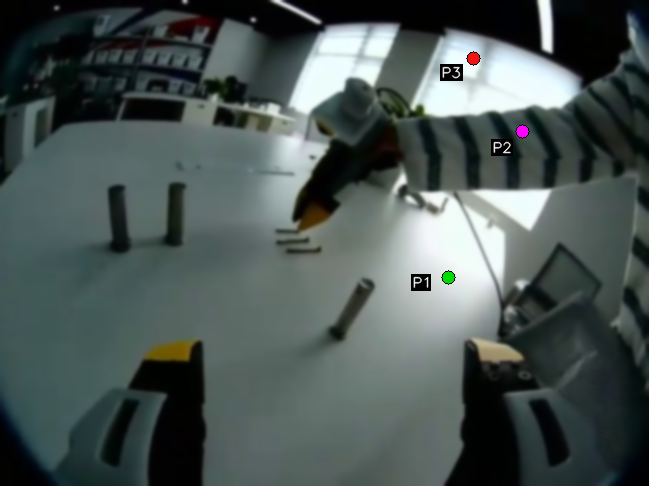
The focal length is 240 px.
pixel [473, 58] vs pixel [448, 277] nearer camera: pixel [448, 277]
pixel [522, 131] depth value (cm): 18
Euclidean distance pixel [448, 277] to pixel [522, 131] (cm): 30
